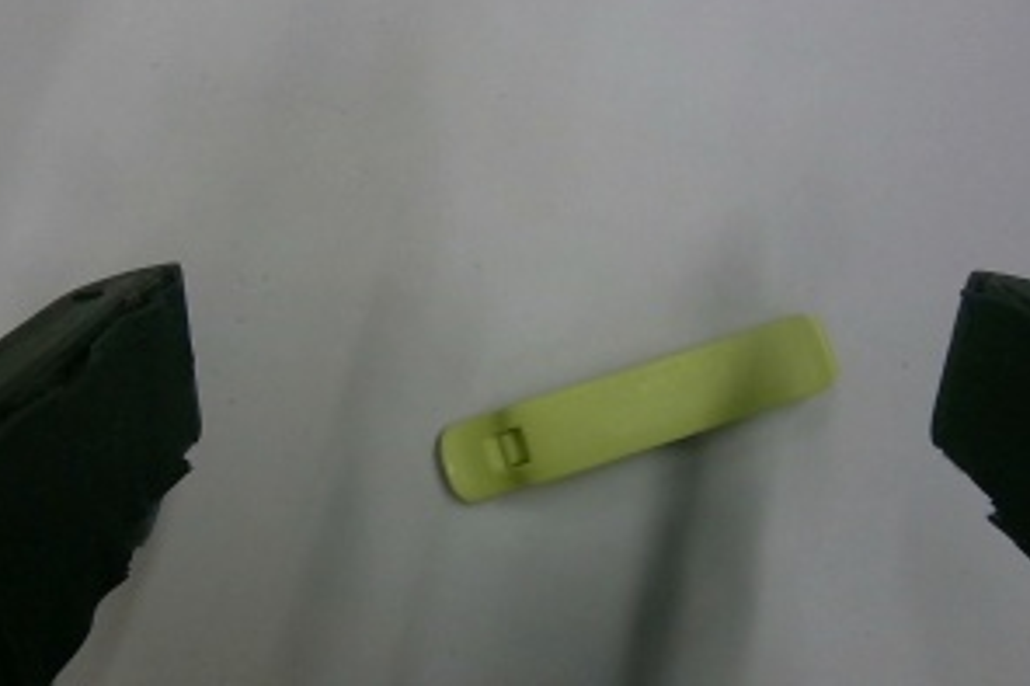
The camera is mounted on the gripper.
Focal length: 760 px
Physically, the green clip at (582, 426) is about 6.7 centimetres in length.
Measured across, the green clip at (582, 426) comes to 1.3 centimetres.
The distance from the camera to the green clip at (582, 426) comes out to 11.8 centimetres.
